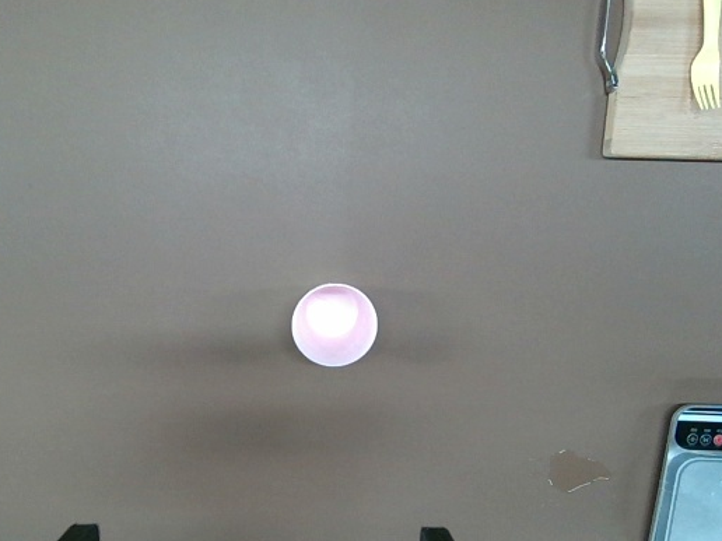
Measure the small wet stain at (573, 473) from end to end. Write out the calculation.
Physical span ≈ 5.8 cm
Opposite edges: (549, 464), (595, 482)
Span in the image = sqrt((595 - 549)^2 + (482 - 464)^2) = 49 px
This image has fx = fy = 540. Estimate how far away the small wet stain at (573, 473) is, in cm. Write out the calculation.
Depth = focal length * physical span / span in the image = 540 * 5.8 / 49 = 63.9 cm
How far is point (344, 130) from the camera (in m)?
0.531
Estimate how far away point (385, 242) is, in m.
0.554
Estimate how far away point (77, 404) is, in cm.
58.6
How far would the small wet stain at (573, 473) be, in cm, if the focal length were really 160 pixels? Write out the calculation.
Depth = focal length * physical span / span in the image = 160 * 5.8 / 49 = 18.9 cm
